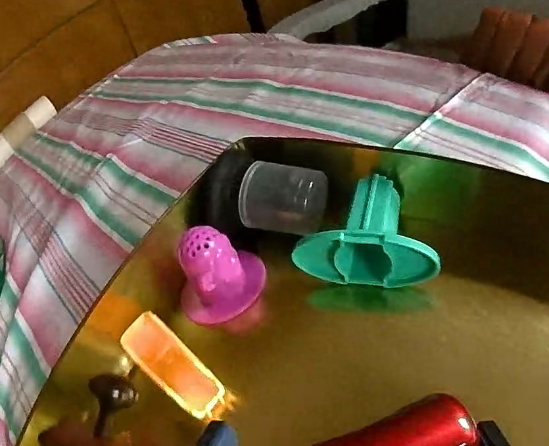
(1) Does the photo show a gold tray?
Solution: yes
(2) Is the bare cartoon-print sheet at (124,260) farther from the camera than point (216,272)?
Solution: I can't find the bare cartoon-print sheet in this picture.
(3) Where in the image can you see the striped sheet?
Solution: (288,82)
